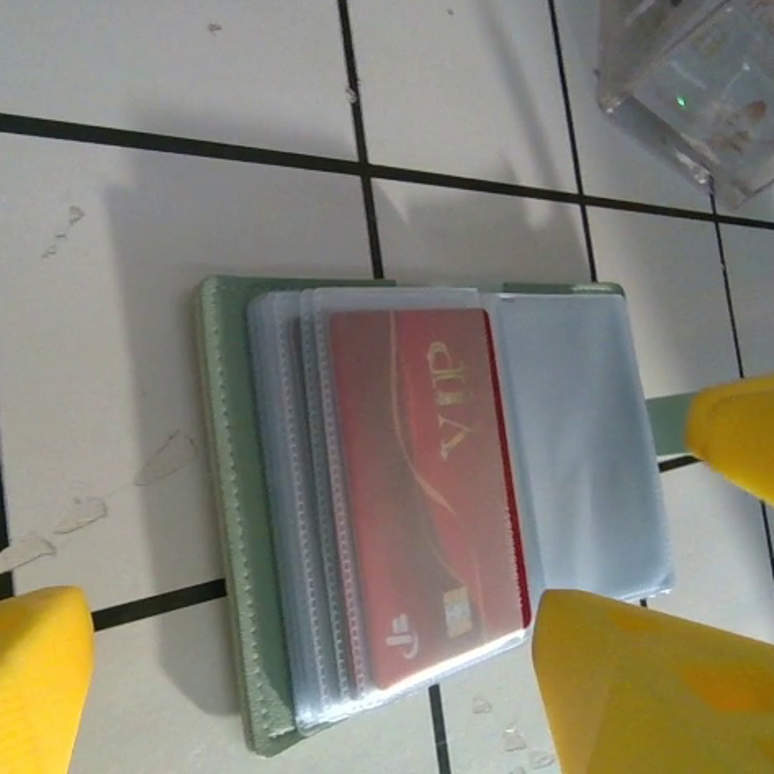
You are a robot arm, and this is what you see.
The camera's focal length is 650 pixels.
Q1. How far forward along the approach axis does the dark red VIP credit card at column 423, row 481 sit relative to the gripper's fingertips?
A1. around 61 mm

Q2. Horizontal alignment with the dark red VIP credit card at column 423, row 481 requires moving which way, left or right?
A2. right

